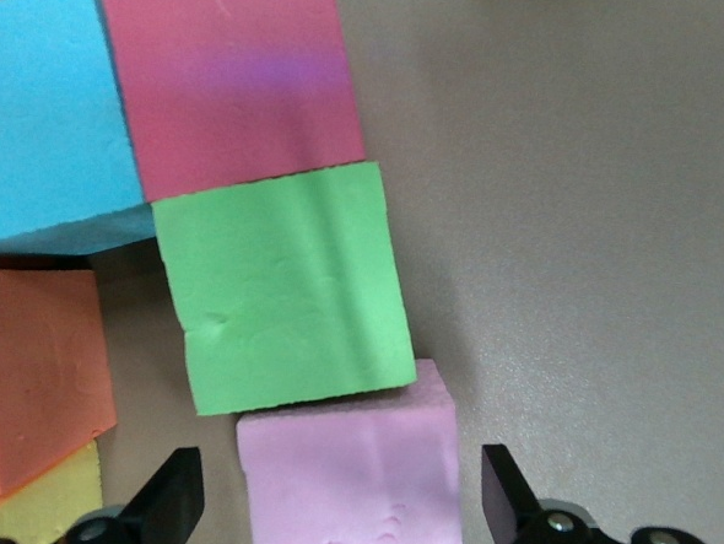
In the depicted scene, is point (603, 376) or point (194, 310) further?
point (603, 376)

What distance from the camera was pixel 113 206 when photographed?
126mm

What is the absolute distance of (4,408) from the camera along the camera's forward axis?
13.4 cm

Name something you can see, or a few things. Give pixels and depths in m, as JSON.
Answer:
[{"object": "pink block", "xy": [347, 486], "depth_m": 0.124}]

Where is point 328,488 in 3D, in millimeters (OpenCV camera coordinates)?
(-9, 57, 124)

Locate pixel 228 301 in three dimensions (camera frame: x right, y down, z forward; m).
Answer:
(-0.035, 0.008, 0.125)

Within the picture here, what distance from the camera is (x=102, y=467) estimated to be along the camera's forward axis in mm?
186

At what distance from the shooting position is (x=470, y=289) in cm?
18.1

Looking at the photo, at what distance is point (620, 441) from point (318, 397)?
0.13m

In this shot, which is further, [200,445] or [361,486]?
[200,445]

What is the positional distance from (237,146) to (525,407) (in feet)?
0.46

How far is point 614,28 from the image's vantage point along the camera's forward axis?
0.585ft

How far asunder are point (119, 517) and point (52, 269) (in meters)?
0.10

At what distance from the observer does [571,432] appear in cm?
18.1

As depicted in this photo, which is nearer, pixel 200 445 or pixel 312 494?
pixel 312 494

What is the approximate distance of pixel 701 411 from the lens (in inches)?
7.08

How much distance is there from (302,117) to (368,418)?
0.263 ft

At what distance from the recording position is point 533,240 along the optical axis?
18.1 centimetres
